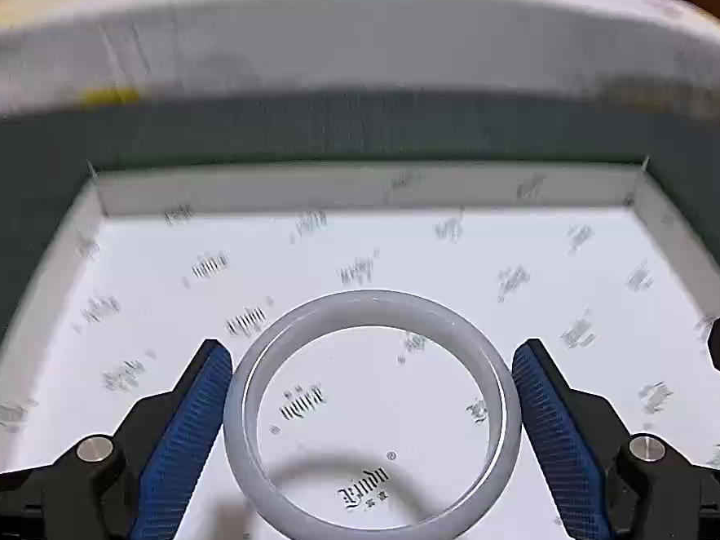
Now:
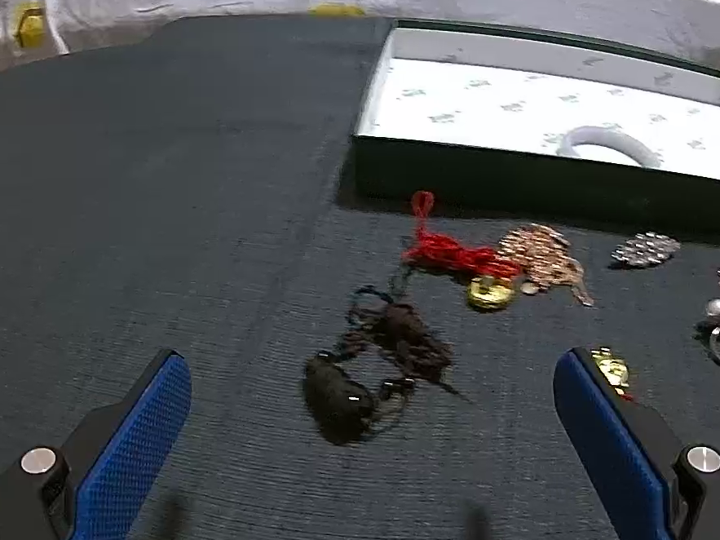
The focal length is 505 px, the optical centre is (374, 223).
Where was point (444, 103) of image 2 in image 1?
[142, 329]
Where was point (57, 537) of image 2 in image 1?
on the gripper
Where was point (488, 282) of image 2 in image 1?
out of view
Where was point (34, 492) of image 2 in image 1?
on the gripper
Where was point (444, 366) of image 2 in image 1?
out of view
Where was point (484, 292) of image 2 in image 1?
out of view
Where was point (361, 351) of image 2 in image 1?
out of view
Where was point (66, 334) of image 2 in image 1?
out of view
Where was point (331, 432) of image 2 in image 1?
out of view
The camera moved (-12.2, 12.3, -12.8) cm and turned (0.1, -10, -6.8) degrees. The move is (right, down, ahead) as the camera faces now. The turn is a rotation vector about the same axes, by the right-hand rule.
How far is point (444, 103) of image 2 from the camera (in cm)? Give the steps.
In image 1: (142, 329)
Lens distortion: too large to triangulate
Estimated depth: about 34.9 cm
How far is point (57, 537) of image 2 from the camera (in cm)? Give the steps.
In image 1: it moves with the camera, so can't triangulate
Estimated depth: about 5.0 cm
